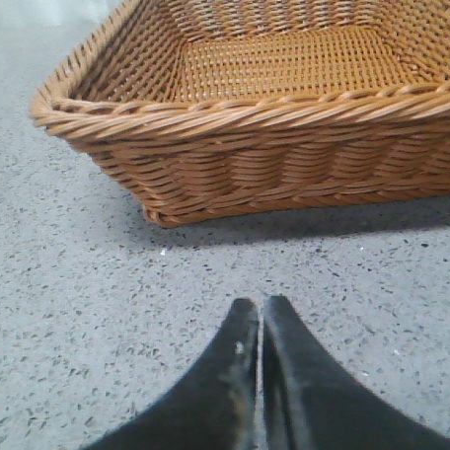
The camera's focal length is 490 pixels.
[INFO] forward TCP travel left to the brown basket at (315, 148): 3.7 inches
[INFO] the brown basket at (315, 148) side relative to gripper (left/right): right
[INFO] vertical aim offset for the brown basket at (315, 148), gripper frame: 1.2 inches up
